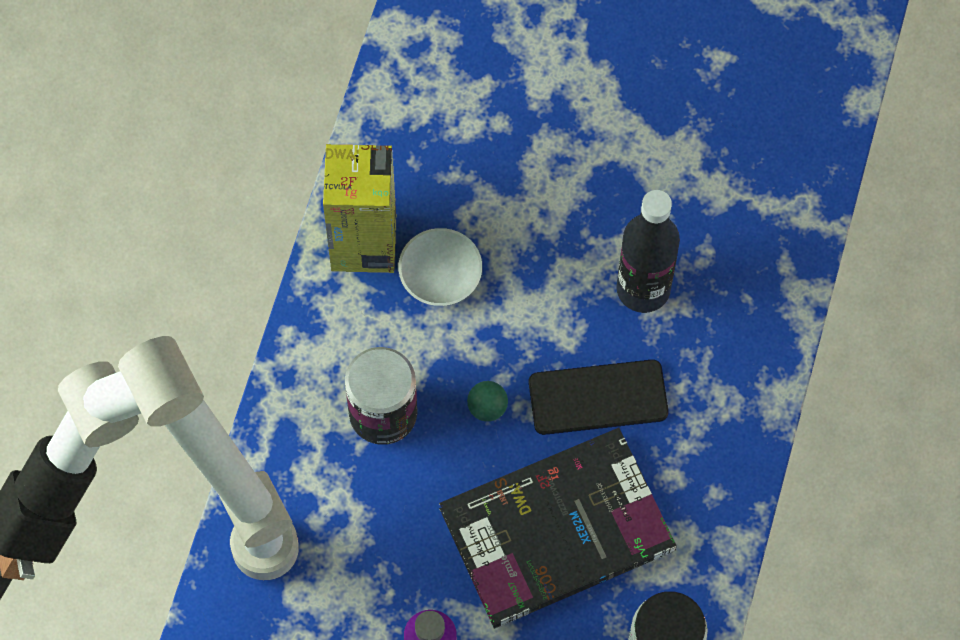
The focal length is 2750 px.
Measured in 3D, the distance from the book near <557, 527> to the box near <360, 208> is 1.3 feet.
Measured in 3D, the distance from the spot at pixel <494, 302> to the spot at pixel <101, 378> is 2.2 feet.
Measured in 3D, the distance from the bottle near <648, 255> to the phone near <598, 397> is 0.6 feet.
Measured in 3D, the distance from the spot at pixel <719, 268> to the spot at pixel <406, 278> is 1.1 feet.
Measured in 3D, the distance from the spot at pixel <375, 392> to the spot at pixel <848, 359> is 4.2 feet.
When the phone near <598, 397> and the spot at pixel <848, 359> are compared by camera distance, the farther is the spot at pixel <848, 359>.
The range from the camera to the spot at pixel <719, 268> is 10.0 feet.
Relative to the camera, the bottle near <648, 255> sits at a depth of 9.4 feet.
